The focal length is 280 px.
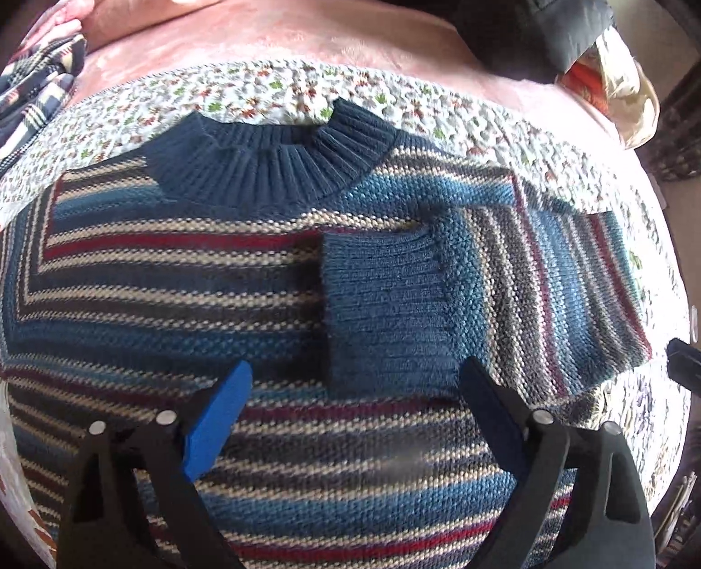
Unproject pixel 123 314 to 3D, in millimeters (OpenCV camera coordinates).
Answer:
(-134, 17, 123)

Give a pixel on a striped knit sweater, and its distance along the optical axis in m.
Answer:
(172, 279), 0.132 m

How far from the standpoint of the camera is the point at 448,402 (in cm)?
13.2

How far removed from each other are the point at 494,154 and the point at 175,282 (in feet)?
0.855

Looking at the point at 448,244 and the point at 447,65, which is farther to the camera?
the point at 447,65

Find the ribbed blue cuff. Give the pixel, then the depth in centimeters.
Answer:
(386,306), 13.2 centimeters

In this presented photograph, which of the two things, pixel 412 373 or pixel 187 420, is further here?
pixel 412 373

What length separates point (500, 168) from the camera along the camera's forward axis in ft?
0.613

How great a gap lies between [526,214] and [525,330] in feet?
0.253

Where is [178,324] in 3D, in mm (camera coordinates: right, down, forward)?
(-91, 21, 127)

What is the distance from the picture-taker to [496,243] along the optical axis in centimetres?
14.7

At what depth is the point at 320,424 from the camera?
12.3cm

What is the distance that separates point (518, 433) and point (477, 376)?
3.2cm

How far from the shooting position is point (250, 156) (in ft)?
0.503

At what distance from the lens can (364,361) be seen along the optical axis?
0.405 ft

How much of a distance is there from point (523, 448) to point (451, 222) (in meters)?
0.121

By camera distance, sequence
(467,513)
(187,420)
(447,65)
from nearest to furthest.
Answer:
(187,420) < (467,513) < (447,65)

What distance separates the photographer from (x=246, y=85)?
0.186 metres

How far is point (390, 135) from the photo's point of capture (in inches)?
6.38
